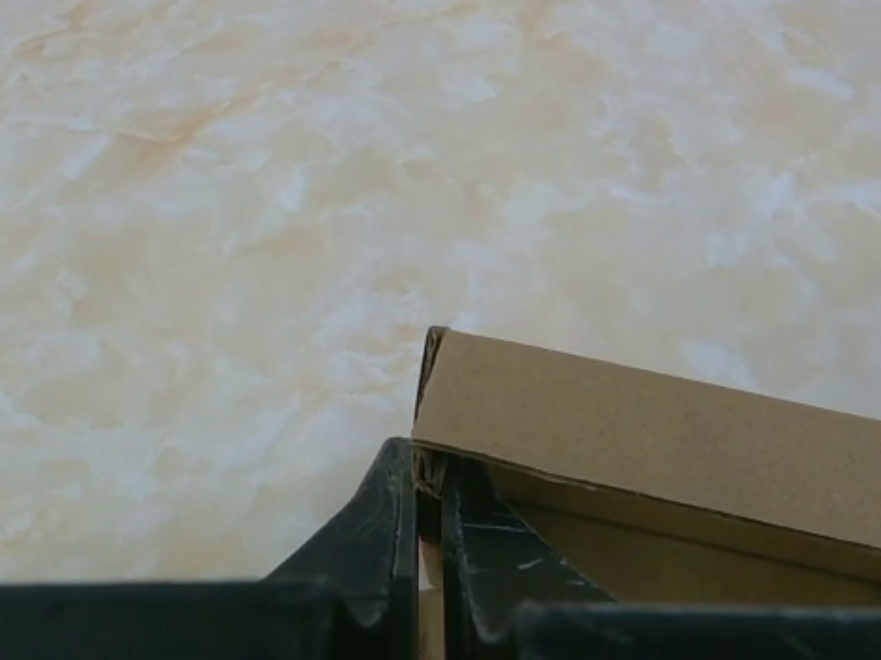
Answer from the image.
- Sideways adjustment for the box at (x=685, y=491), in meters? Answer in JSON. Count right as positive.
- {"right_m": 0.037}
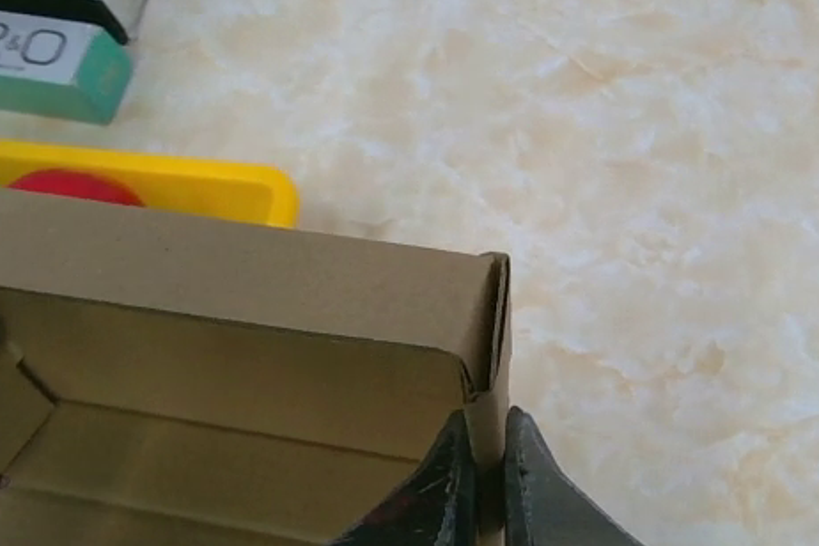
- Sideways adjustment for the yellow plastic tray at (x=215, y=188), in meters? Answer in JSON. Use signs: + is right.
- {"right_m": -0.157}
